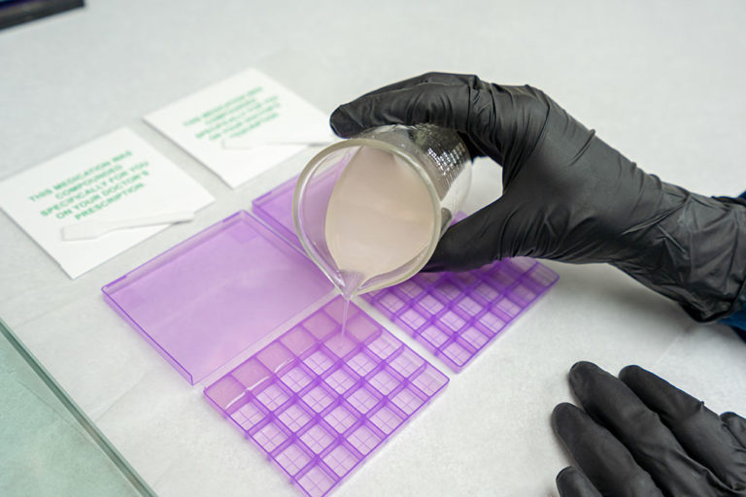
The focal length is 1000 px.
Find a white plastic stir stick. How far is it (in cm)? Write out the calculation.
Position in the image: (117, 224)
Opposite edges: (62, 233), (193, 214)
Size in pixels = sqrt((193 - 62)^2 + (233 - 214)^2) = 132 px
True size ≈ 6.6 cm
Distance from the camera = focal length * true size / size in pixels = 1000 * 6.6 / 132 = 50.0 cm
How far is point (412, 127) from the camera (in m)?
0.46
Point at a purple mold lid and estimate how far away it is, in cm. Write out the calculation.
Position in the image: (216, 294)
Opposite edges: (128, 321), (313, 263)
Size in pixels = sqrt((313 - 128)^2 + (321 - 263)^2) = 194 px
True size ≈ 9.3 cm
Distance from the camera = focal length * true size / size in pixels = 1000 * 9.3 / 194 = 47.9 cm
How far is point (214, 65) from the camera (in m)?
0.62
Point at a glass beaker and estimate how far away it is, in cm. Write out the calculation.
Position in the image: (407, 149)
Opposite edges: (296, 233), (465, 148)
Size in pixels = sqrt((465 - 296)^2 + (233 - 148)^2) = 189 px
True size ≈ 8.5 cm
Distance from the camera = focal length * true size / size in pixels = 1000 * 8.5 / 189 = 45.0 cm
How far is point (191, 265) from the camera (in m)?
0.49
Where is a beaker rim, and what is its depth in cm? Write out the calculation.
Position in the image: (395, 152)
Opposite edges: (316, 154), (434, 249)
Size in pixels = sqrt((434 - 316)^2 + (249 - 154)^2) = 151 px
True size ≈ 6.2 cm
Distance from the camera = focal length * true size / size in pixels = 1000 * 6.2 / 151 = 41.1 cm
